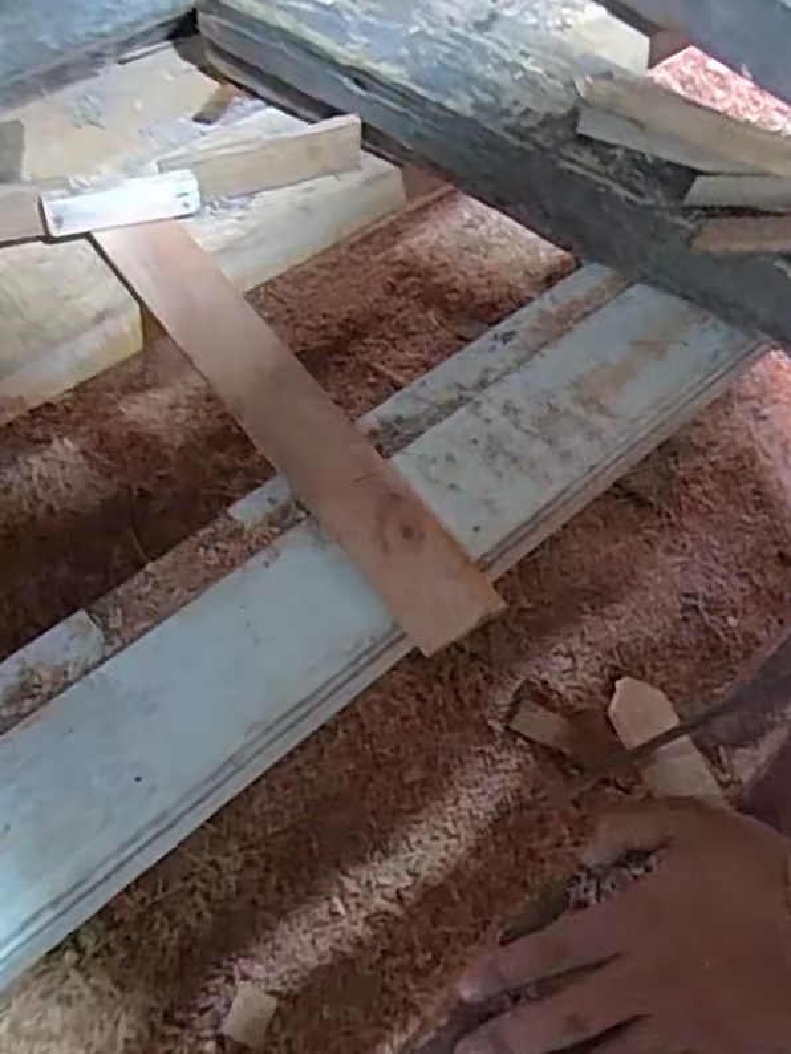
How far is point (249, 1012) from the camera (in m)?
0.742
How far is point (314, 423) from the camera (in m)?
0.522
